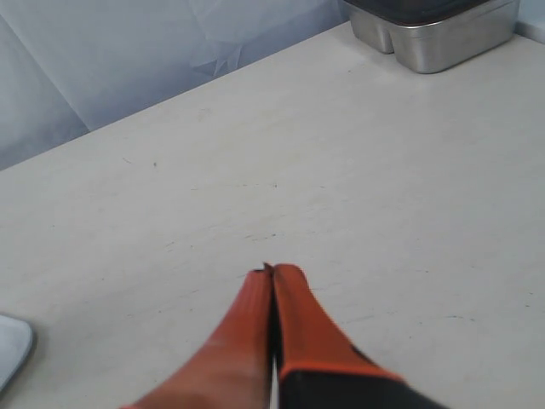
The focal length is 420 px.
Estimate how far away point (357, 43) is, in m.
0.60
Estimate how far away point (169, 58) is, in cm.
69.1
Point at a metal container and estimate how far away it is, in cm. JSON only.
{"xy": [433, 30], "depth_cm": 43.2}
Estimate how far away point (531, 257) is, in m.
0.27
